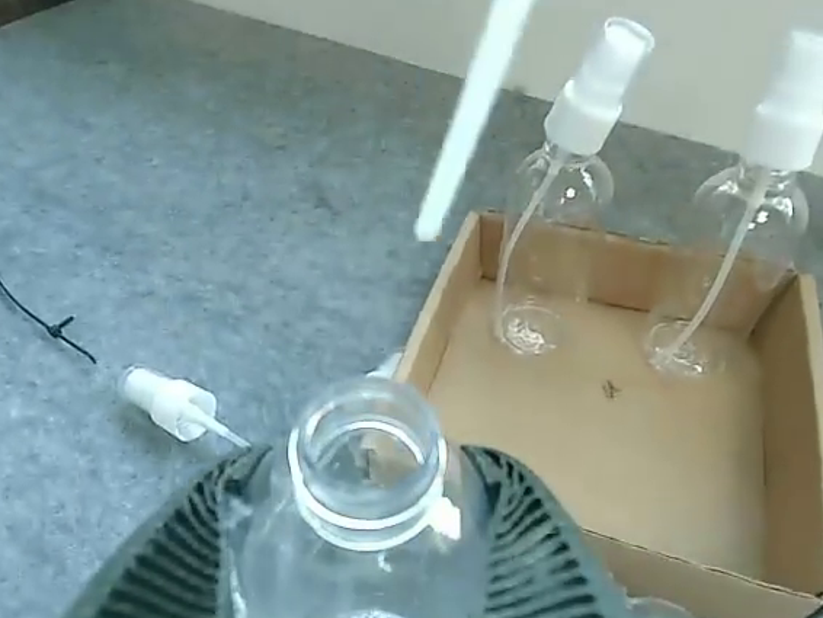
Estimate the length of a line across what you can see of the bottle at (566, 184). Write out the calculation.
Real span ≈ 3.8 cm
Endpoints: (516, 172), (611, 196)
Span in pixels = √((611 − 516)² + (196 − 172)²) = 98 px
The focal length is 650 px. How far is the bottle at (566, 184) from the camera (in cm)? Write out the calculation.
Depth = focal length × real span / span in pixels = 650 × 3.8 / 98 = 25.2 cm
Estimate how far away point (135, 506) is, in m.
0.26
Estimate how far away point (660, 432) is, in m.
0.28
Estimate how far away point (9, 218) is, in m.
0.40
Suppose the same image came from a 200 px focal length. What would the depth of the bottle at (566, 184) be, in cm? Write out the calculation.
Depth = focal length × real span / span in pixels = 200 × 3.8 / 98 = 7.8 cm
